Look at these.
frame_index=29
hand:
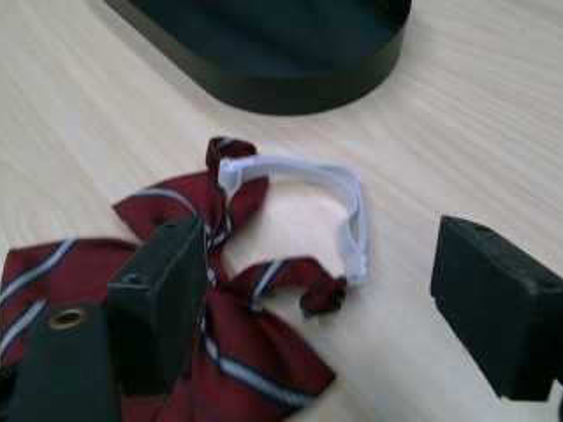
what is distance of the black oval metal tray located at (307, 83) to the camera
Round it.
Approximately 21cm
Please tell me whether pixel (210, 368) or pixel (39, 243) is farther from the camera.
Pixel (39, 243)
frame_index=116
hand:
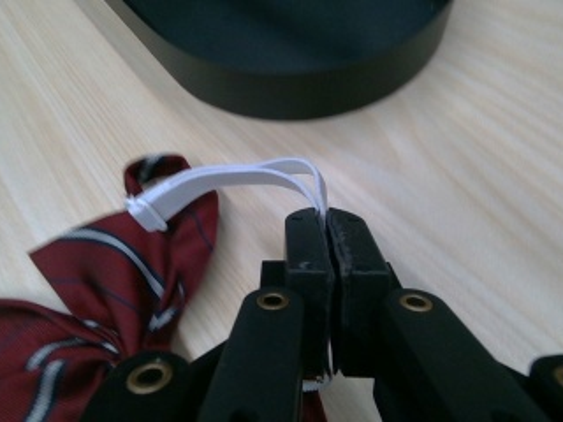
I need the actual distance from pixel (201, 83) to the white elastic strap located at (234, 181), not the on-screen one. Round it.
Approximately 6cm
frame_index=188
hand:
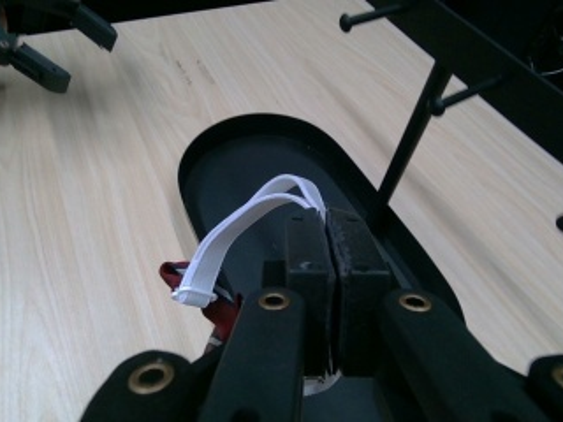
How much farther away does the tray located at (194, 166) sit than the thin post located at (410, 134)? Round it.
Approximately 12cm
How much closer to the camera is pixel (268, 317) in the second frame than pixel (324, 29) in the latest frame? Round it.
48cm
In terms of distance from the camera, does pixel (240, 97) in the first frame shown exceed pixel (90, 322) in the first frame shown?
Yep
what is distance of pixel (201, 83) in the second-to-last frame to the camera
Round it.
Approximately 16cm
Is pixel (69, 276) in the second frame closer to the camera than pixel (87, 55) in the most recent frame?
Yep
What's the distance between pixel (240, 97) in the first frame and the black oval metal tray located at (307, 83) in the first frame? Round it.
Approximately 4cm
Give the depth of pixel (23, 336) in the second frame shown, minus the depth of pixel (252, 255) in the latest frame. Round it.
-18cm
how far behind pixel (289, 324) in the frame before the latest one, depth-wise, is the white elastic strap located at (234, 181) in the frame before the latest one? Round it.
Approximately 6cm
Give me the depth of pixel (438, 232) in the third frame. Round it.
Approximately 35cm
